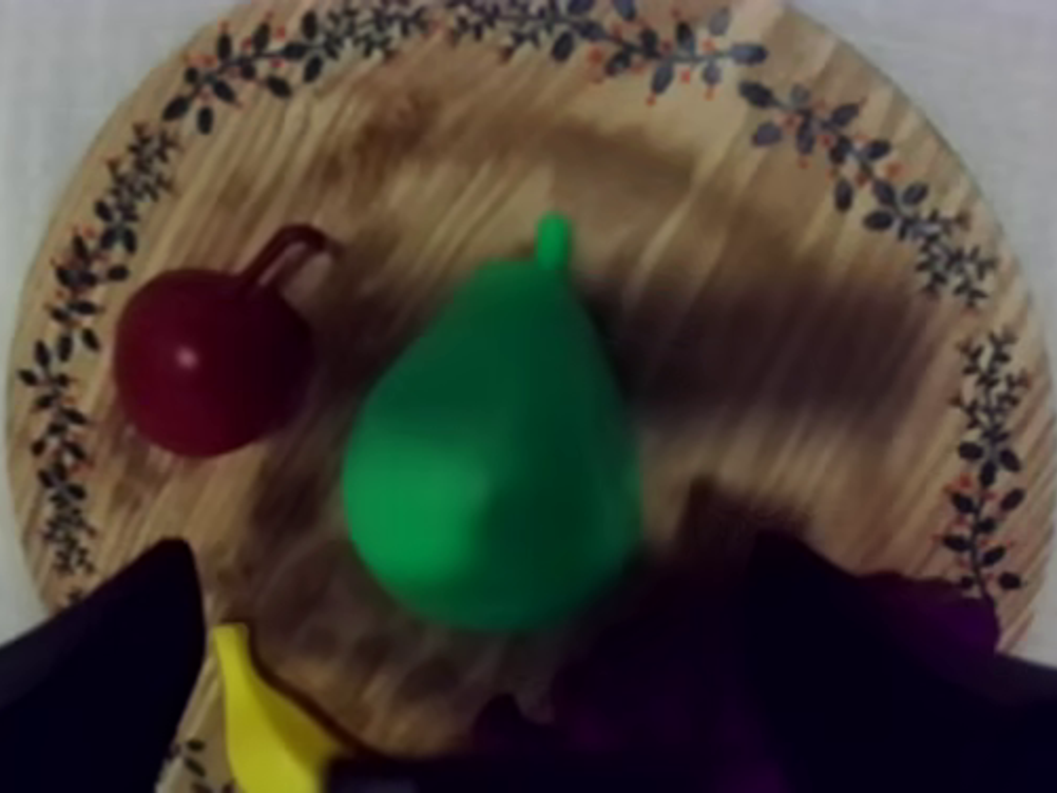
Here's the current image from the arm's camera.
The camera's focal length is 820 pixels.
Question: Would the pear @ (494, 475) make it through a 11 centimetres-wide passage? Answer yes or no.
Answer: Yes.

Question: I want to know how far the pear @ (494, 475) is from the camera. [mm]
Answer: 163 millimetres.

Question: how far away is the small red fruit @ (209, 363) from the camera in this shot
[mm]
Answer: 190 millimetres.

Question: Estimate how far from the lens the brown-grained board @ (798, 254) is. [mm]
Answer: 191 millimetres.

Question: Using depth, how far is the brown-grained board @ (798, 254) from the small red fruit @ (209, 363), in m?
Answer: 0.148 metres.

